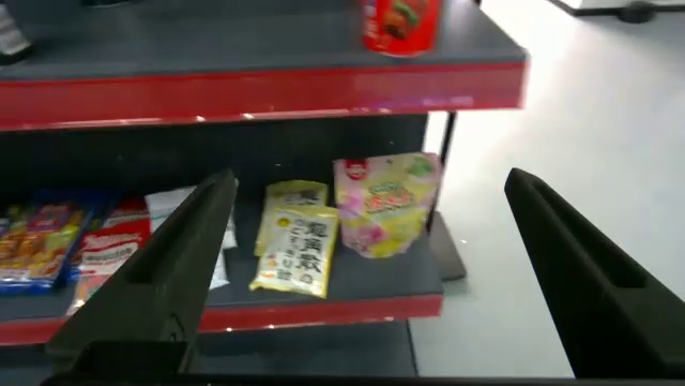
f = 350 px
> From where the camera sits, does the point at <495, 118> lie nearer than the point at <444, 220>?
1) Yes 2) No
2) No
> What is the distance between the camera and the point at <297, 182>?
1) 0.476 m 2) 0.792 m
2) 0.792 m
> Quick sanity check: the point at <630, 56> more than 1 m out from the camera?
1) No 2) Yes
2) Yes
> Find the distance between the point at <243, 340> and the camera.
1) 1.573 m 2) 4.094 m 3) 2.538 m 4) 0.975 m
4) 0.975 m
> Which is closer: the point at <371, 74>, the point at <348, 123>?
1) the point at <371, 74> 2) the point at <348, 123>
1) the point at <371, 74>
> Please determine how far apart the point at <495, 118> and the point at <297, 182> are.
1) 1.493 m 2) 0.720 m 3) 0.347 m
1) 1.493 m
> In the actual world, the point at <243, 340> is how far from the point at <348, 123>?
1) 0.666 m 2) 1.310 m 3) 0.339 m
1) 0.666 m
